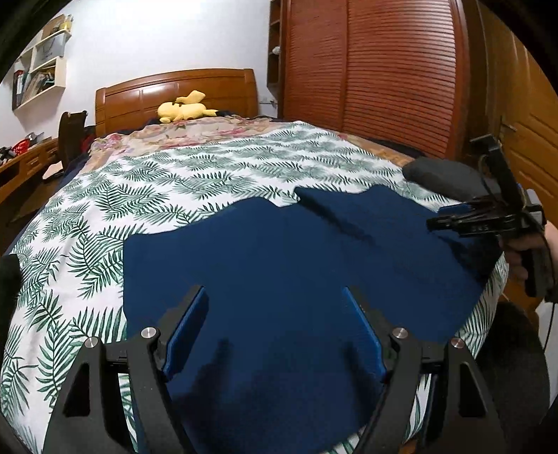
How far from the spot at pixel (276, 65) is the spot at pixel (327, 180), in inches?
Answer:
That's roughly 69.4 inches.
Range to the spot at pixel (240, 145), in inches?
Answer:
Close to 32.4 inches.
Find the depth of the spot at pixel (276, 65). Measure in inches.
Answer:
Estimated at 63.4 inches.
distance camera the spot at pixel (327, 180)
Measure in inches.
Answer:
20.3 inches from the camera.
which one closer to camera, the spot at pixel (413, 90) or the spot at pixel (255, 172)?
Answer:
The spot at pixel (255, 172), by the look of it.
